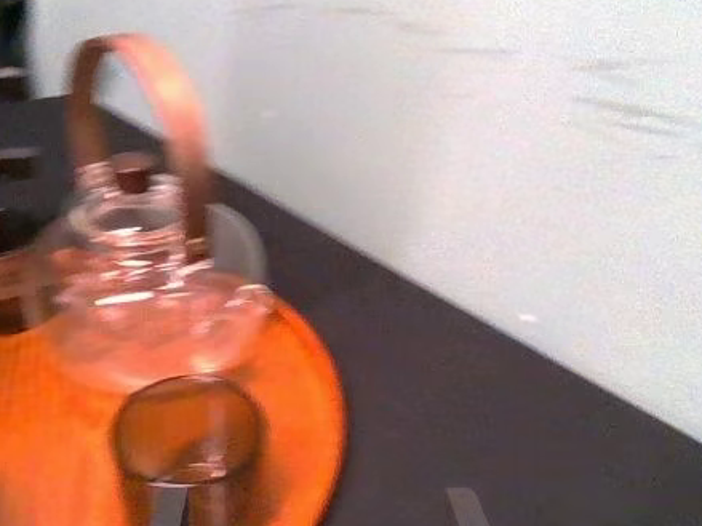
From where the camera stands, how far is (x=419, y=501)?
30.7 cm

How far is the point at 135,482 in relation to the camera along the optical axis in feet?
0.76

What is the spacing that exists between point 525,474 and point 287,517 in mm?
129

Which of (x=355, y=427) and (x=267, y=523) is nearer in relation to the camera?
(x=267, y=523)

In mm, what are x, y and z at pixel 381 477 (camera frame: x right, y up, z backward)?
(16, -110, -318)

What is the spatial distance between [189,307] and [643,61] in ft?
0.86

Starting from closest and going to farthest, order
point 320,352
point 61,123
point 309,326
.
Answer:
point 320,352, point 309,326, point 61,123

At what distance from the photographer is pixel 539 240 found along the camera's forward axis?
0.41 m

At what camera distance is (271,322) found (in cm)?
42.2

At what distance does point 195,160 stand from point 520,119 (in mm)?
208

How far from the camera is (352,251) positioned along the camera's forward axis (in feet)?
1.73

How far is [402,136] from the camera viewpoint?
1.551 ft

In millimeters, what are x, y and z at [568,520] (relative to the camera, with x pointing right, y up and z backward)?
(106, -126, -306)

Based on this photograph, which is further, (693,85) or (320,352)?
(320,352)

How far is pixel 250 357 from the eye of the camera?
38.9 centimetres

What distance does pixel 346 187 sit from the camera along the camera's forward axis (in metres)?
0.53

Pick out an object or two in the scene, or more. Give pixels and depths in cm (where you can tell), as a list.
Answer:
- tray (291,389): 36.6 cm
- glass (187,461)

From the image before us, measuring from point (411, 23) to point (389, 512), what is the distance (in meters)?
0.31
